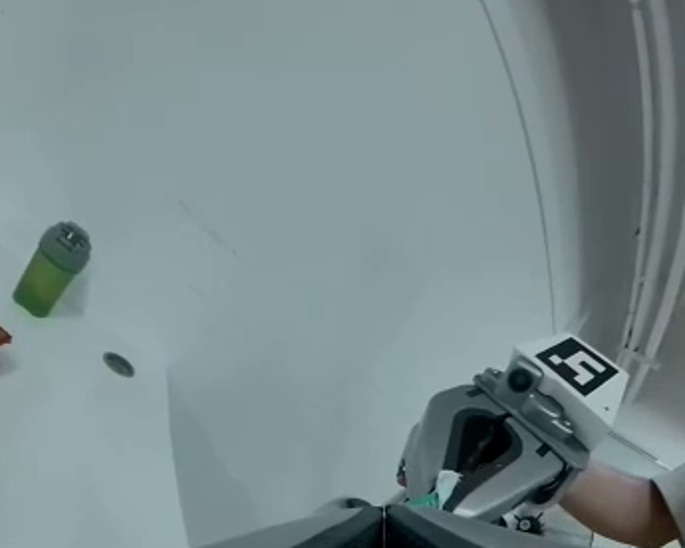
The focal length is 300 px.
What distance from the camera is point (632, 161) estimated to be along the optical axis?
1.57 m

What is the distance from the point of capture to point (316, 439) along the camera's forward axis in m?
0.92

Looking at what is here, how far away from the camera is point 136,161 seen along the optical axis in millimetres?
559

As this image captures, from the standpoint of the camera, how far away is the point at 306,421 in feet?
2.91

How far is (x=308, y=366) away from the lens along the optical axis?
84.7cm

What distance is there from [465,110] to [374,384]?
38.26 inches

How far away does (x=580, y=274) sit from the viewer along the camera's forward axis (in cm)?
173.5

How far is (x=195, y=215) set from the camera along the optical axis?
0.64 metres

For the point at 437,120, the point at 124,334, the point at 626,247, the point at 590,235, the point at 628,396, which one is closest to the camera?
the point at 124,334

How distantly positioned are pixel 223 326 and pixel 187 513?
2.140ft

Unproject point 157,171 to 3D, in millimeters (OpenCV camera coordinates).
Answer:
(-369, -218, 583)

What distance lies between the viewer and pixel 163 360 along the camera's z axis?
0.65 metres

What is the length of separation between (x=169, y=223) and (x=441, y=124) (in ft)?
2.56

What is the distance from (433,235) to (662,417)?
340.7 cm

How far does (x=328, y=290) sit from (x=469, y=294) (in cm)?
62.5

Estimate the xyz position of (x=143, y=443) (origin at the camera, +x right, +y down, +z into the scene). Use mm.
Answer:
(-312, 235, 372)

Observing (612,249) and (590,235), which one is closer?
(590,235)

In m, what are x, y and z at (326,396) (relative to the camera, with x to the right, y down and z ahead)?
(-0.058, 0.383, 0.901)

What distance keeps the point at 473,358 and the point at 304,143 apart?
1.13 metres

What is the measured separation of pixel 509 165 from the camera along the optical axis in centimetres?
107.8

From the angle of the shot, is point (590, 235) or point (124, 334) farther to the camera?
point (590, 235)

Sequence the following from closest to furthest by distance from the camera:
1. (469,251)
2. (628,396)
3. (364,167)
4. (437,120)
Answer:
(364,167)
(437,120)
(469,251)
(628,396)

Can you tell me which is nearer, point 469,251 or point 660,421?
point 469,251
